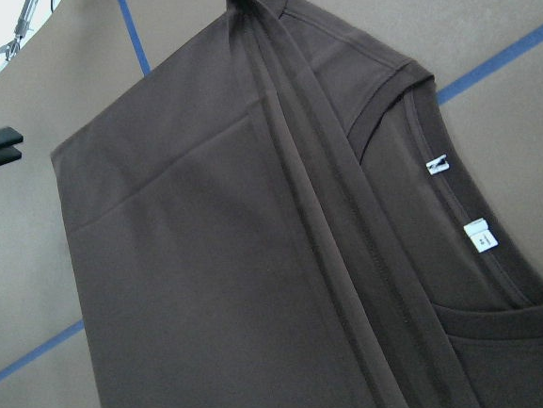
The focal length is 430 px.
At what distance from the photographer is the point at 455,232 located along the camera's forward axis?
0.931ft

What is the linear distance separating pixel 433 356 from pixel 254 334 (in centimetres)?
13.3

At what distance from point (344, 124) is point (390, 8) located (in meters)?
0.096

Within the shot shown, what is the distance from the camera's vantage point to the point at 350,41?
347 millimetres

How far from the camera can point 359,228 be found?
0.315m

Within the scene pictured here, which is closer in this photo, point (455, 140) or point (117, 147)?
point (455, 140)

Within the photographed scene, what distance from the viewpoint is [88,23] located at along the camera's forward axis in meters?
0.528

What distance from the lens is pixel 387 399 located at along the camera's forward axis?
284mm

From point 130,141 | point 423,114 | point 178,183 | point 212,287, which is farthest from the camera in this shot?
point 130,141

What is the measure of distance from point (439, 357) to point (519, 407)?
0.161 feet

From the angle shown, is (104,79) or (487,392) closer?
(487,392)

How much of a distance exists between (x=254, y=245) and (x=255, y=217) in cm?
2.4

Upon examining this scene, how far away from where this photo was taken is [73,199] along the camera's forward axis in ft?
1.572

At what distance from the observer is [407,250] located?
297 millimetres

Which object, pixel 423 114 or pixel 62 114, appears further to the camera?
pixel 62 114

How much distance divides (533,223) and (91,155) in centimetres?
42.1

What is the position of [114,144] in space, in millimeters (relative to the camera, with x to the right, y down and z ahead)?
(-168, -63, 464)

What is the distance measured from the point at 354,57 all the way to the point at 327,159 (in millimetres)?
84

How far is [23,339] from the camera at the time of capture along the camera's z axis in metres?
0.480

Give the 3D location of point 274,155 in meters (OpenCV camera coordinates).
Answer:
(0.002, -0.041, 0.363)

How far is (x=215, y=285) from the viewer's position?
0.368 metres

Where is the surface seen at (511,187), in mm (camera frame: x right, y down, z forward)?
(150, -10, 274)

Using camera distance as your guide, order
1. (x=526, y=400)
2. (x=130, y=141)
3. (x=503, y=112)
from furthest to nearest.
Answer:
(x=130, y=141), (x=503, y=112), (x=526, y=400)
